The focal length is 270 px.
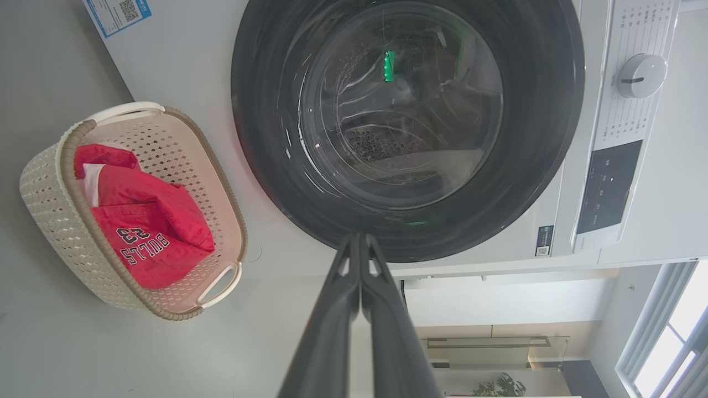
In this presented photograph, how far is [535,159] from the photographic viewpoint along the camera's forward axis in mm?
294

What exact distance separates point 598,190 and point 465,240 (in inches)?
6.58

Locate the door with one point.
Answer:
[406, 121]

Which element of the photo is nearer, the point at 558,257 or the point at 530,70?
the point at 530,70

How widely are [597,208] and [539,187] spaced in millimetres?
100

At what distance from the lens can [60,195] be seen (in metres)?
0.206

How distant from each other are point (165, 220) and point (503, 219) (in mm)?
394

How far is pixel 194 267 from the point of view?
0.370 m

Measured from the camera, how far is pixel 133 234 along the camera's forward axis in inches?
10.55

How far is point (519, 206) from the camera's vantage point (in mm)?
319

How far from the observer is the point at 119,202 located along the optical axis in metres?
0.261

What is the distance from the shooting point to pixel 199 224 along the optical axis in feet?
1.033

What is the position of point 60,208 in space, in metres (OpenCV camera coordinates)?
(-0.244, -0.002, 0.212)

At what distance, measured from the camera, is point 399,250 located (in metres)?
0.404

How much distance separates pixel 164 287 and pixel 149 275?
4.7 centimetres

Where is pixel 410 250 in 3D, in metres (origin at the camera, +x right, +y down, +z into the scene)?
(0.080, 0.056, 0.397)
